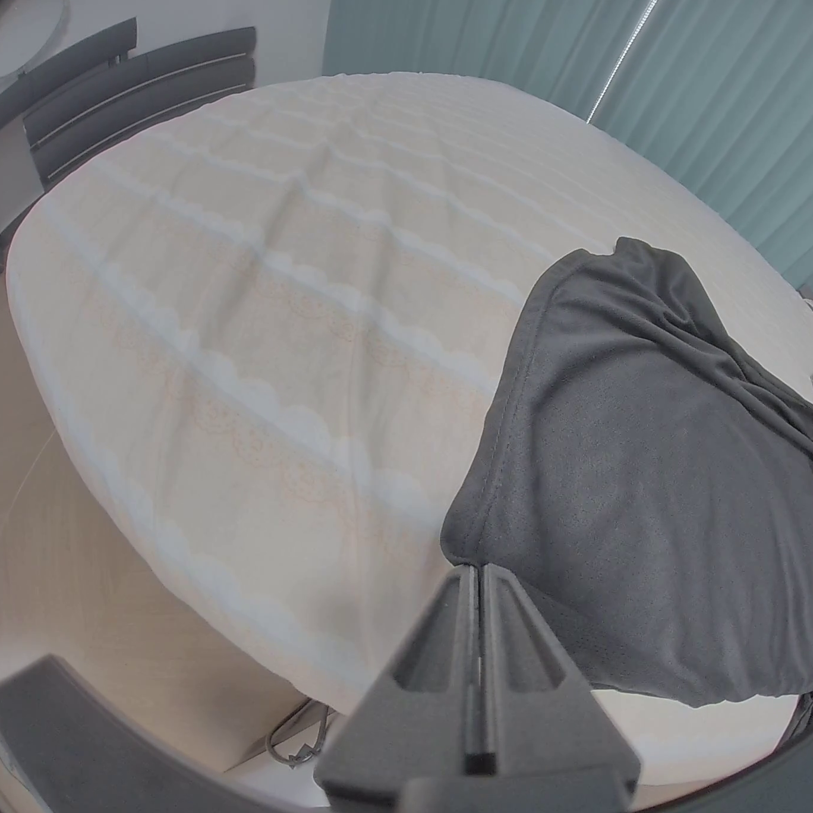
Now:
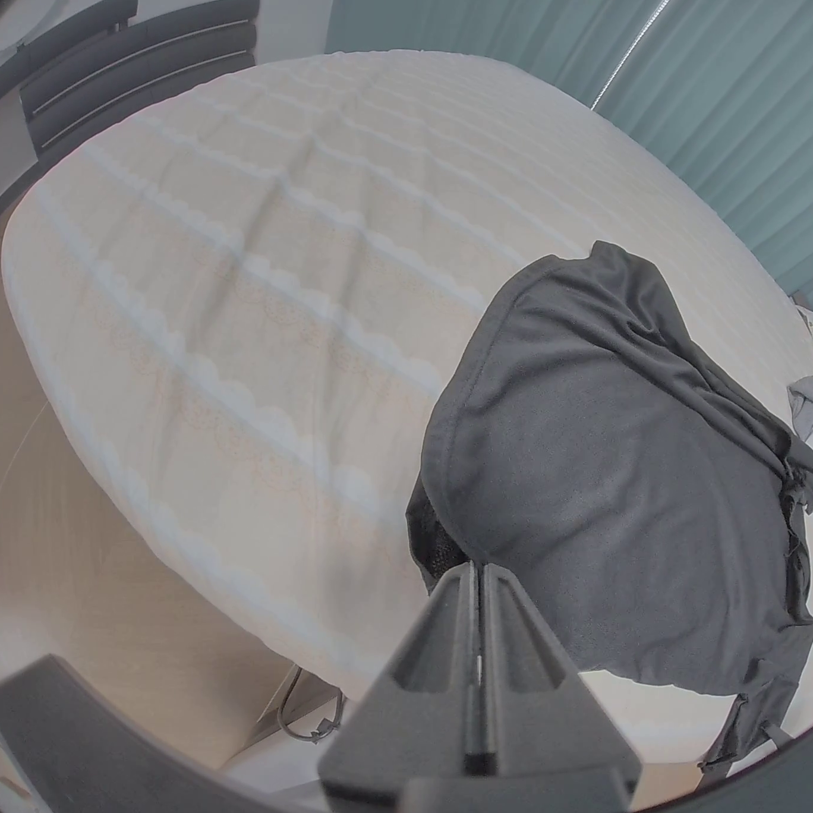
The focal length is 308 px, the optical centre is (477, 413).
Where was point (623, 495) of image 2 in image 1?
[684, 489]
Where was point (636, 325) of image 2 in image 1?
[671, 316]
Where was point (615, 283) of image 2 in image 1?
[645, 276]
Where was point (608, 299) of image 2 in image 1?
[641, 291]
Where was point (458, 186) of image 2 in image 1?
[478, 188]
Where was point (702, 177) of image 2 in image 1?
[701, 179]
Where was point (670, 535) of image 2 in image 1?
[730, 530]
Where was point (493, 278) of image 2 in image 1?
[526, 272]
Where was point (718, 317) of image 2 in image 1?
[739, 310]
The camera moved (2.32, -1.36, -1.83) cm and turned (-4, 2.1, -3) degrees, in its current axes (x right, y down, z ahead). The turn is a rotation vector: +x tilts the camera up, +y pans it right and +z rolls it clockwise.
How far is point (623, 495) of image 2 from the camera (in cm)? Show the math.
In image 1: (684, 489)
Lens distortion: too large to triangulate
Depth by eye ≈ 20.4 cm
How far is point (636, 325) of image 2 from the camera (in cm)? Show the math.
In image 1: (671, 316)
Lens distortion: too large to triangulate
Depth by eye ≈ 26.2 cm
